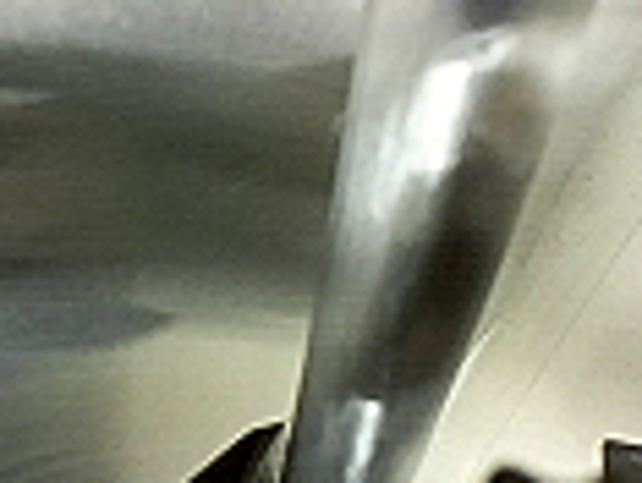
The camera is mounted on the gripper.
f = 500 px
Q: Please give distance of the surface at (x=299, y=85) from the surface at (x=524, y=260).
A: 71.3 cm
Q: Please give distance of the surface at (x=562, y=249) from the surface at (x=463, y=304).
A: 80.2 cm
Q: Please give distance of the surface at (x=436, y=90) from the surface at (x=524, y=85).
A: 1.5 cm
Q: Give me the depth of the surface at (x=524, y=260).
A: 81.8 cm
Q: Need to know the nearer one: the surface at (x=436, y=90) or the surface at (x=299, y=85).
A: the surface at (x=436, y=90)
